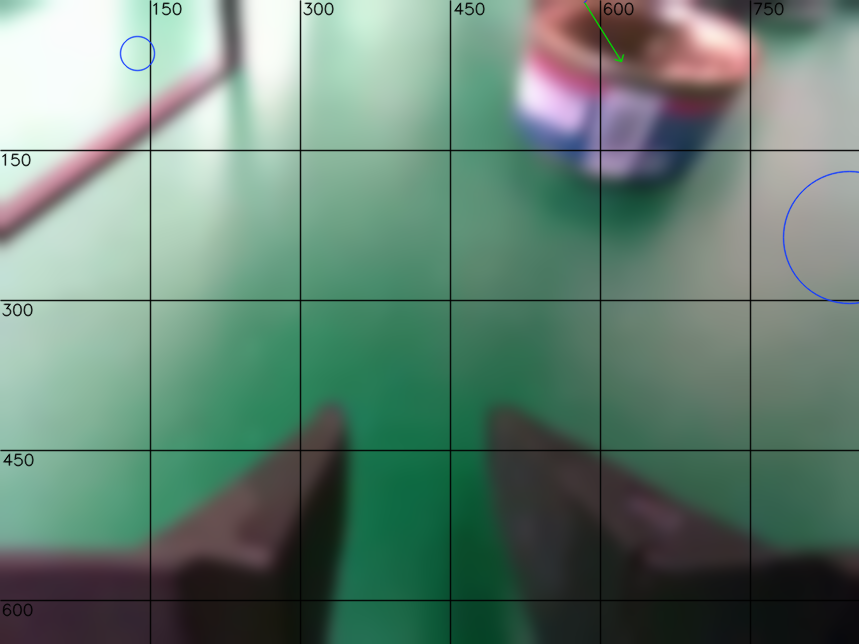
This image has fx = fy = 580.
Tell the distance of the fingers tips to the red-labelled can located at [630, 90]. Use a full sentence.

From the end effector fingertips to the red-labelled can located at [630, 90] it is 16.1 cm.

